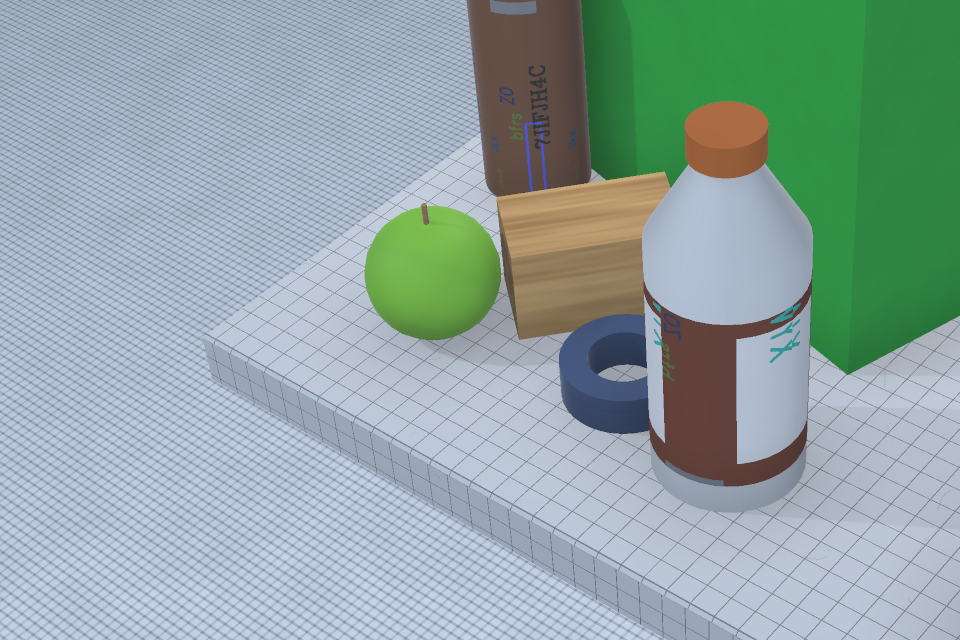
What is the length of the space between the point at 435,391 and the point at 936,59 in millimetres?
258

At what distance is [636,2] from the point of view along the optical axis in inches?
33.76

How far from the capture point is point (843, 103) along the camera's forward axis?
2.463 ft

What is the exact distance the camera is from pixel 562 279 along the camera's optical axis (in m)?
0.849

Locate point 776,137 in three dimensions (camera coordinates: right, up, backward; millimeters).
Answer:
(124, 76, -803)

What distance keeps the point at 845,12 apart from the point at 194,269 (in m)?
1.405

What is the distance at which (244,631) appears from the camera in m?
1.660

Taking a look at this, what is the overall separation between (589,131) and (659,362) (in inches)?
9.17

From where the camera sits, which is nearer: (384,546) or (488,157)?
(488,157)

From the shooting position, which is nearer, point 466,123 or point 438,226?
point 438,226

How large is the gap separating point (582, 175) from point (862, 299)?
182 mm

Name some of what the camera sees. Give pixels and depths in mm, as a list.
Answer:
- bottle [727,320]: 710 mm

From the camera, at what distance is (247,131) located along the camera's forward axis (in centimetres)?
224.9

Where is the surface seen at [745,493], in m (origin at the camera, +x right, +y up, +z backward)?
(0.107, -0.070, -0.769)

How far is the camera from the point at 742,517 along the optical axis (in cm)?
77.3

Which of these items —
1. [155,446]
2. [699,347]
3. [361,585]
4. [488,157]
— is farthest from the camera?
[155,446]

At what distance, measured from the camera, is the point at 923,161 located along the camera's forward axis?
0.781 meters

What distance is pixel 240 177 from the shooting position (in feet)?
7.149
